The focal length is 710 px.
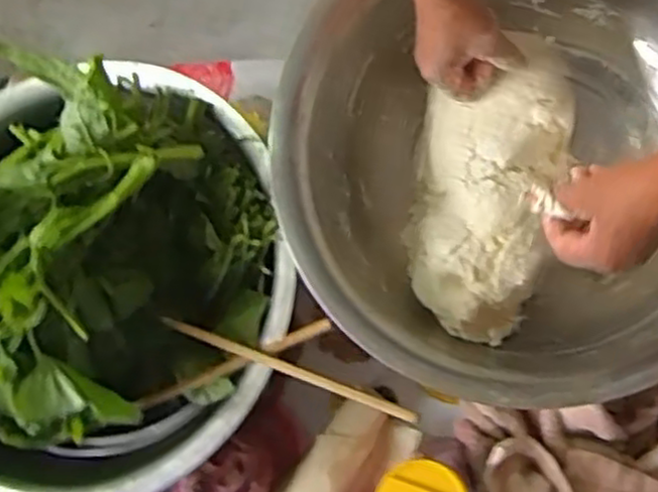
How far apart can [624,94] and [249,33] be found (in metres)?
0.950

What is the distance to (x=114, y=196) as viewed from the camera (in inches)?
20.70

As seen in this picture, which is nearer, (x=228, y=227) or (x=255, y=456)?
(x=228, y=227)

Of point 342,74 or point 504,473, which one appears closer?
point 504,473

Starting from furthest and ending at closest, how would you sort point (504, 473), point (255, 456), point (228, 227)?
point (255, 456), point (228, 227), point (504, 473)

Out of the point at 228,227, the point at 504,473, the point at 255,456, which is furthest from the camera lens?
the point at 255,456

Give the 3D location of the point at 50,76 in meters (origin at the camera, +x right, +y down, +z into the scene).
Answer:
(-0.203, -0.132, 0.591)

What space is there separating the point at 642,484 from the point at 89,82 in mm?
500

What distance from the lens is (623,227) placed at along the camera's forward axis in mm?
429

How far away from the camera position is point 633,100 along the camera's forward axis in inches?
24.19

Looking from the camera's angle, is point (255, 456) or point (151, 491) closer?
point (151, 491)

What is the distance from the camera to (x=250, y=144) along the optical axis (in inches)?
23.53

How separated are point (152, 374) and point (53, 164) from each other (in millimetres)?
193

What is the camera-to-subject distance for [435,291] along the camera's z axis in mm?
571

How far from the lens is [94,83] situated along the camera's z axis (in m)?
0.545

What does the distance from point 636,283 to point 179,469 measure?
15.18 inches

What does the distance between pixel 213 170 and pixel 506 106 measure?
24.3cm

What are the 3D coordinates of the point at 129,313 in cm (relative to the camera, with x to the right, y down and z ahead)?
(-14.0, 4.7, 58.5)

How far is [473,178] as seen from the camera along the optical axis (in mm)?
577

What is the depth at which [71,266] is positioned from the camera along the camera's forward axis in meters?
0.556

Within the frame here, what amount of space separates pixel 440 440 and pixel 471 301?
0.133m

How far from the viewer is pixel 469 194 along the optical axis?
576mm

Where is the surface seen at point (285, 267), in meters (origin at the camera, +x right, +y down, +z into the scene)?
(-0.029, 0.015, 0.578)
